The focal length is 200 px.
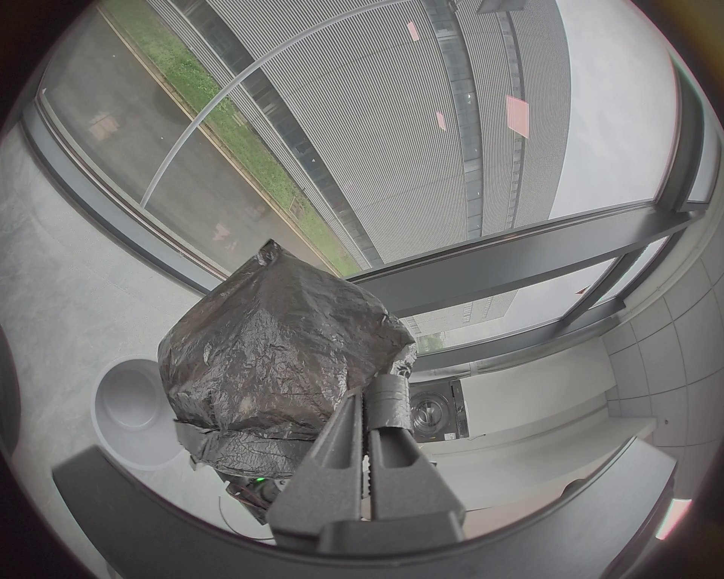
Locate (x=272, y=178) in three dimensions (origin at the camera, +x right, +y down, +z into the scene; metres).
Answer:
(-0.201, -0.253, 0.379)

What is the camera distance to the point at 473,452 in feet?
6.02

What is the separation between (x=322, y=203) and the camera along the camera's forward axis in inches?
17.74

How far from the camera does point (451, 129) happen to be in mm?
343

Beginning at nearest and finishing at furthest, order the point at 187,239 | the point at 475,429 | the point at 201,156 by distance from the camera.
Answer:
the point at 201,156 → the point at 187,239 → the point at 475,429

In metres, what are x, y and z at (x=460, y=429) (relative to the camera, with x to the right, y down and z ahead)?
(0.945, 1.334, 1.519)

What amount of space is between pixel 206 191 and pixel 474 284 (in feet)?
2.52

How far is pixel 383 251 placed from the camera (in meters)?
0.61

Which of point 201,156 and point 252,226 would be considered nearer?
point 201,156

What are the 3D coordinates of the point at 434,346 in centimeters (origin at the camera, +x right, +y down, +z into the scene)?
(68.9, 53.4, 176.8)

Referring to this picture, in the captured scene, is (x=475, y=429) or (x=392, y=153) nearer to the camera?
(x=392, y=153)

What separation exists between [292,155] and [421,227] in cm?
37.6

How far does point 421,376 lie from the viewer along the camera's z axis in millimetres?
2022

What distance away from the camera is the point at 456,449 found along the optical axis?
1.91m

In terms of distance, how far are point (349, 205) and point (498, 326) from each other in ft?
5.92

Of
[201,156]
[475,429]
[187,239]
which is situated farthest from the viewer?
[475,429]

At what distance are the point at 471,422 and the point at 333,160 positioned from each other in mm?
2490

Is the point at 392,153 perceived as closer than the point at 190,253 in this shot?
Yes

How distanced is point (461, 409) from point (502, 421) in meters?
0.64

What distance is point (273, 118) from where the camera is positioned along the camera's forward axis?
0.27 metres

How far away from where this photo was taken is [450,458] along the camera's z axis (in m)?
1.90

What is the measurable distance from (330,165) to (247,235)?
32.2cm

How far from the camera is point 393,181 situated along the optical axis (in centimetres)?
40.8
